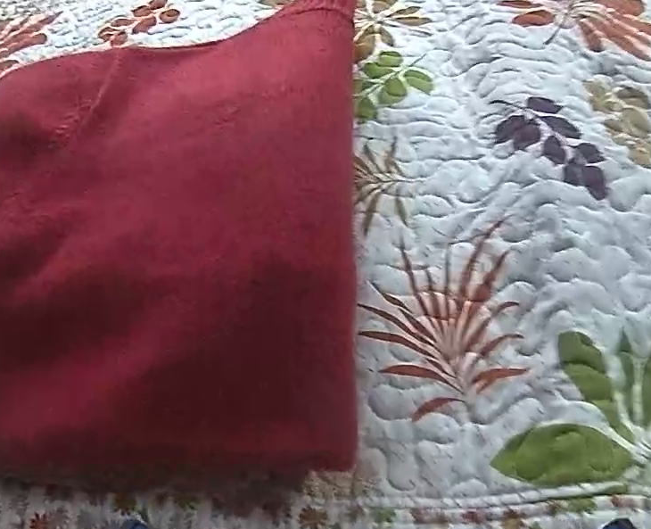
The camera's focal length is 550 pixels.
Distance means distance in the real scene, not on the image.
distance from the spot at pixel column 270, row 148 to the spot at pixel column 543, row 162 is roughly 0.156 metres
Taking depth into account, the spot at pixel column 276, row 341 and the spot at pixel column 572, row 308 are 0.149 metres apart.
The z-distance from the camera to the spot at pixel column 276, row 341 is 0.230 metres.
Seen from the camera, the spot at pixel column 270, row 148 lies at a depth of 0.270 metres.
The spot at pixel column 543, row 162 has a depth from the camera of 0.301 metres.
The depth of the spot at pixel column 572, row 308 is 0.257 metres.
In this image, the depth of the spot at pixel column 228, row 363 is roughly 0.230 metres.
In camera coordinates, the spot at pixel column 391, row 456 has a depth of 0.256 metres.
